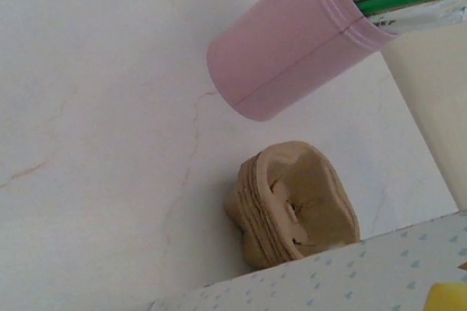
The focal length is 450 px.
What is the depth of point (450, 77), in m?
0.725
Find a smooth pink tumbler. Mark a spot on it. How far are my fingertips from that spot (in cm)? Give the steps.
Where the fingertips would meet: at (200, 307), depth ≈ 9.4 cm
Smooth pink tumbler: at (306, 32), depth ≈ 37.0 cm
Forward = object depth - fingertip depth = 37.0 - 9.4 = 27.6 cm
Right of the fingertips ≈ 9.4 cm
Down from the fingertips ≈ -12.6 cm
Total distance = √(forward² + right² + down²) = √(27.6² + 9.4² + (-12.6)²) = 31.8 cm
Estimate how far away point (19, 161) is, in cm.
29.3
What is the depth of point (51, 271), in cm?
27.5
